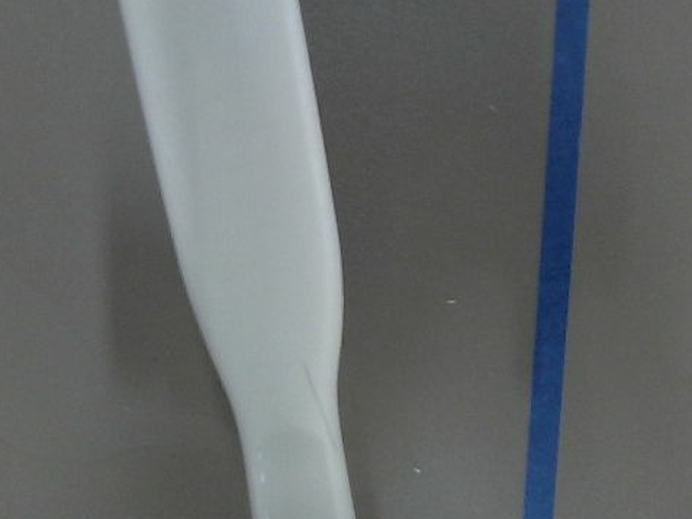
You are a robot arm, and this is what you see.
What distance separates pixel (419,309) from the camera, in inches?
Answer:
I'd say 8.3 inches.
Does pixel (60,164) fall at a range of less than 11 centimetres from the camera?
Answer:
No
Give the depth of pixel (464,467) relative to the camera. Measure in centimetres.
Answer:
21.8 centimetres.
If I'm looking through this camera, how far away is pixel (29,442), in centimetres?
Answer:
Approximately 21.4 centimetres.
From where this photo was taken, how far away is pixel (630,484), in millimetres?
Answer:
Depth: 221 millimetres.
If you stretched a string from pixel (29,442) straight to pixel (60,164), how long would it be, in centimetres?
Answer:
Just about 8.9 centimetres.
